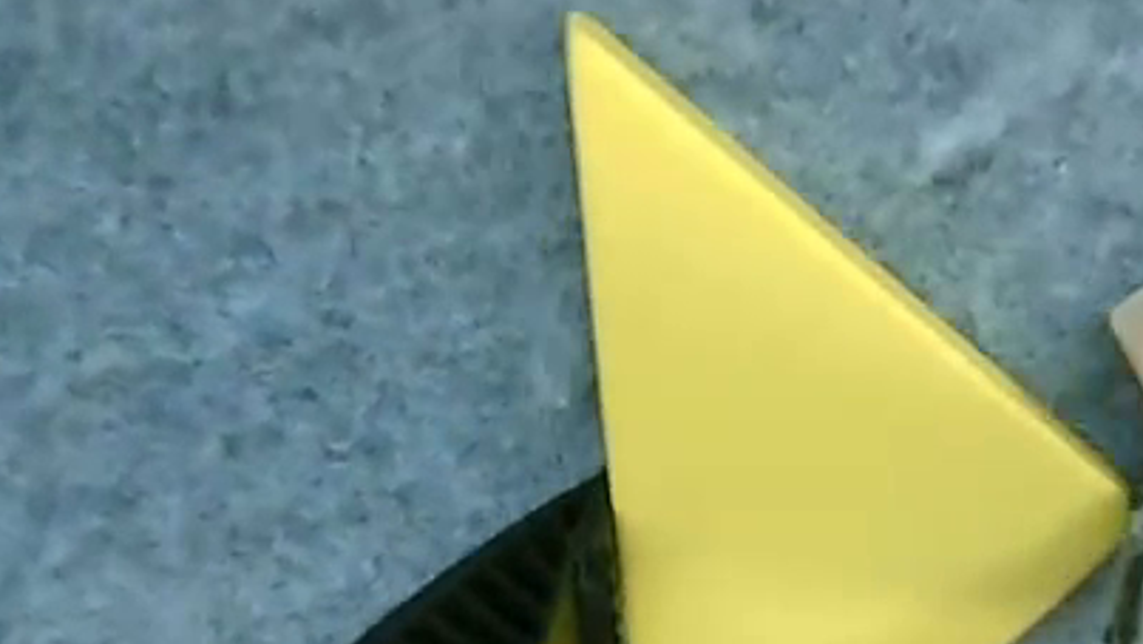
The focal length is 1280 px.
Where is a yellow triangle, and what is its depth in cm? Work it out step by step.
Position in the image: (849, 506)
Opposite edges: (611, 473), (1060, 428)
Size in the image = sqrt((1060 - 611)**2 + (473 - 428)**2) = 451 px
Actual size ~ 4.0 cm
Distance from the camera = focal length * actual size / size in the image = 1280 * 4.0 / 451 = 11.4 cm
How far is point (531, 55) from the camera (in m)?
0.10
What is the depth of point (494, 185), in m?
0.11
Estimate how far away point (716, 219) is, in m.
0.10
